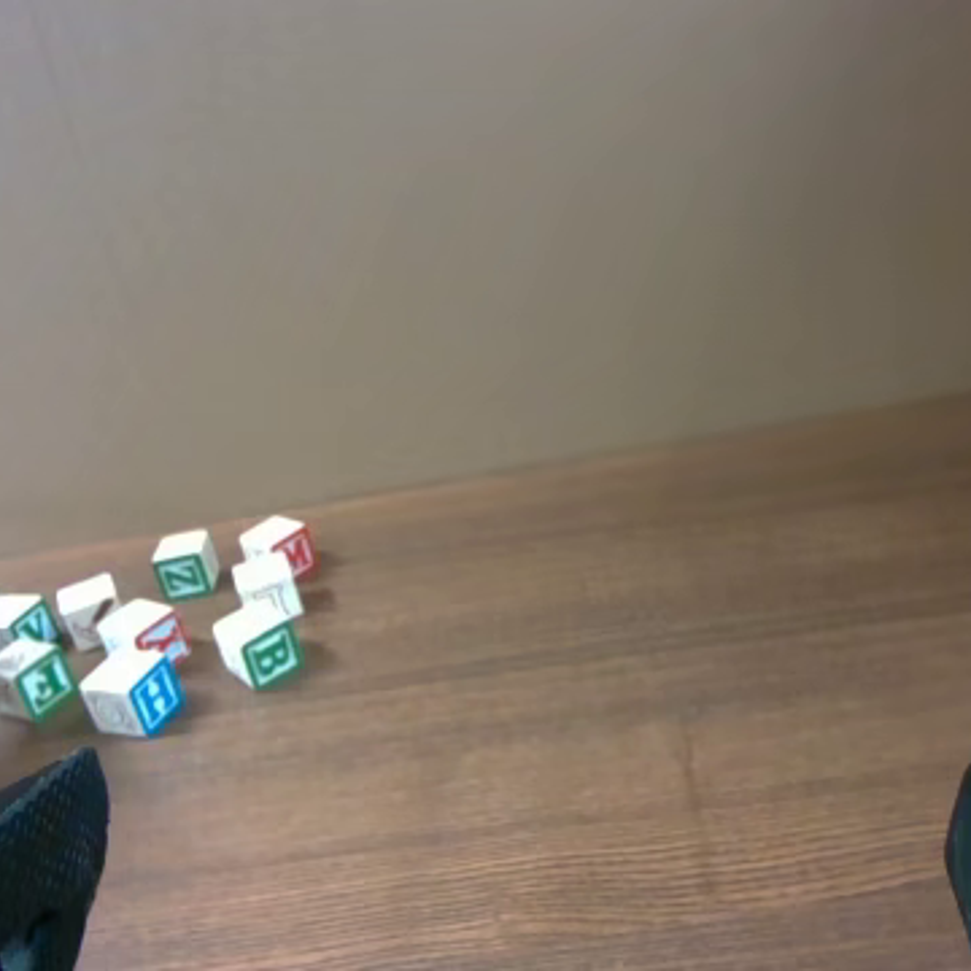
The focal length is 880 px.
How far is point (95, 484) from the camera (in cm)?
62.8
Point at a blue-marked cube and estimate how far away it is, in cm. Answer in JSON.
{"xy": [133, 689], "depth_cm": 41.4}
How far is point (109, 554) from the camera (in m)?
0.620
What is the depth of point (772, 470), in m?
0.577
